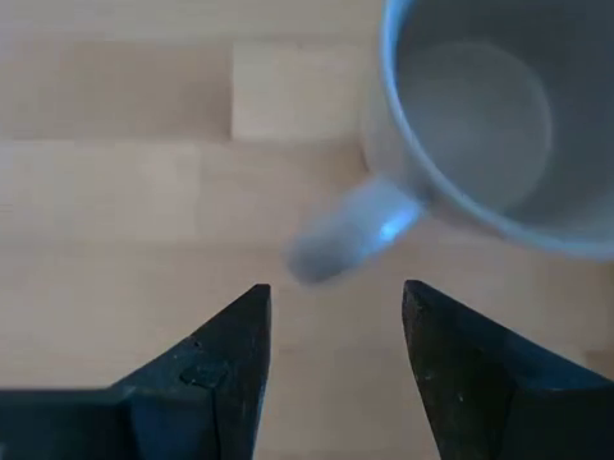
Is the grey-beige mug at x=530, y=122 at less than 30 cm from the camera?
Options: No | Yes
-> Yes
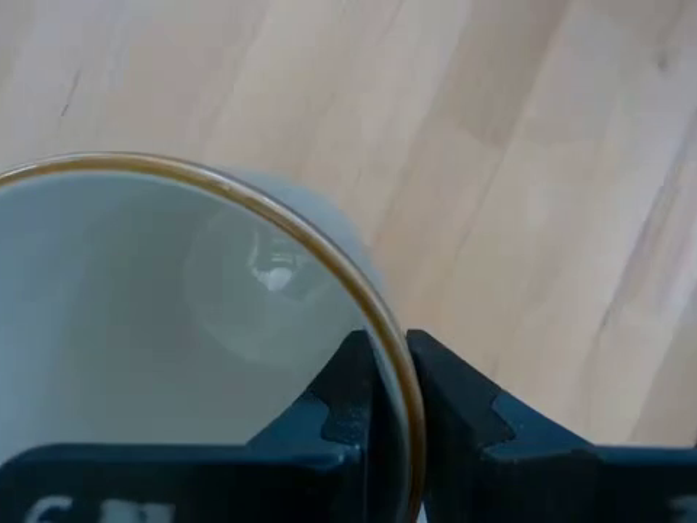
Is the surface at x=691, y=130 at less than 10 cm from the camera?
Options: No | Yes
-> No
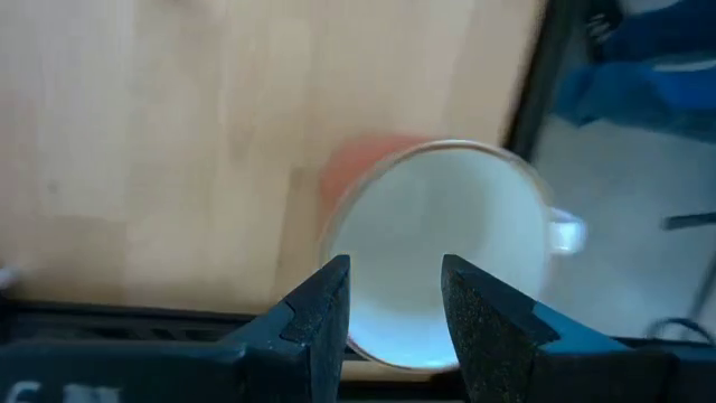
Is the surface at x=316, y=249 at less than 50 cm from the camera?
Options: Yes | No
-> Yes
